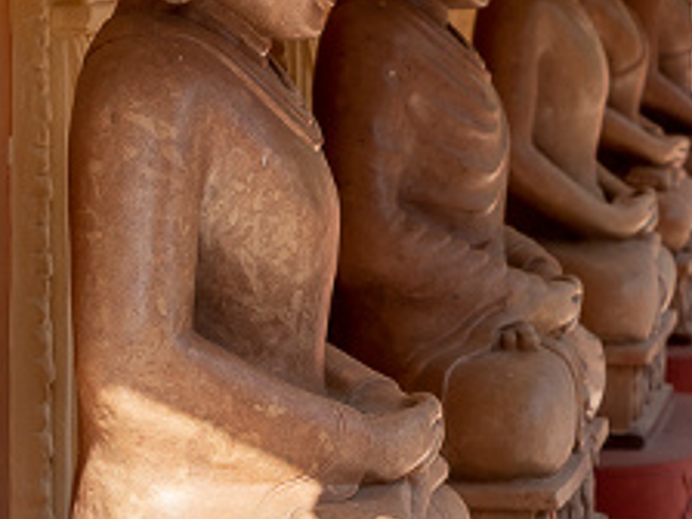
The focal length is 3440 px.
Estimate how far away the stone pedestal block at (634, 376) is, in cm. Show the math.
Edges: (673, 308), (614, 441)
Actual span ~ 42.8 cm
Apparent span = sqrt((673 - 614)**2 + (441 - 308)**2) = 145 px
Depth = focal length * actual span / apparent span = 3440 * 42.8 / 145 = 1015.4 cm
